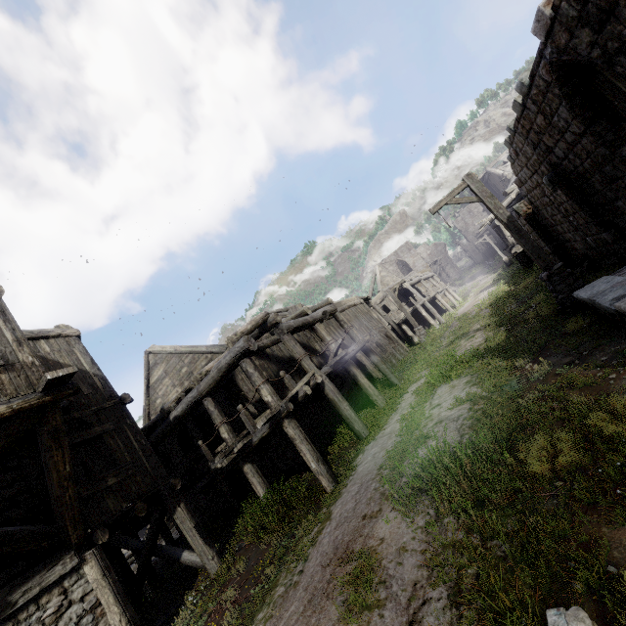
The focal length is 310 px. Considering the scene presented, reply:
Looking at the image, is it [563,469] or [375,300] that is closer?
[563,469]

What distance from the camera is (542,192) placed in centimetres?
1134

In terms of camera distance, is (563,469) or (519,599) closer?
(519,599)

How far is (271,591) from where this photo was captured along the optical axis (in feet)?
19.2

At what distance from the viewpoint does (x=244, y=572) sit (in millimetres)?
7363

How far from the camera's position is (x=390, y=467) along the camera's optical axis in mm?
6609

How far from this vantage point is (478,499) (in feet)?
13.6

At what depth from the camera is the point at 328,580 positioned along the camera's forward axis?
4.77 meters

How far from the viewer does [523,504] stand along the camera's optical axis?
12.8 ft

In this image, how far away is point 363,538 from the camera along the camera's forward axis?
510 cm

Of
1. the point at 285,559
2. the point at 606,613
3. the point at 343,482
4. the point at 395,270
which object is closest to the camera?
the point at 606,613

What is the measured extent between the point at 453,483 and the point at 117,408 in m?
8.94

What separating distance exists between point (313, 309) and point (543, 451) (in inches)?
480

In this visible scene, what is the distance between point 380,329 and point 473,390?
1645 cm

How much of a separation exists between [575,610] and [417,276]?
32.9 metres

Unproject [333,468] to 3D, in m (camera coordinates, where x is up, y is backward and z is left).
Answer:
(-4.62, -9.34, -0.60)

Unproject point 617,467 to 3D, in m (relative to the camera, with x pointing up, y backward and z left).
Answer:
(-1.71, -3.47, -3.38)

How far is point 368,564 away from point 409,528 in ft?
2.54

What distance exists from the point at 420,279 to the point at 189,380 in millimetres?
25835

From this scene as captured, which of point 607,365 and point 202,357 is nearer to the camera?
point 607,365

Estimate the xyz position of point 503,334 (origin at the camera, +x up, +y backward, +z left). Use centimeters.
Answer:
(-68, -1012, -615)

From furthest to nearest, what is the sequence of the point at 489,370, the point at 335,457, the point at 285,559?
the point at 335,457 > the point at 489,370 > the point at 285,559

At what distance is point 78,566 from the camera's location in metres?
6.41
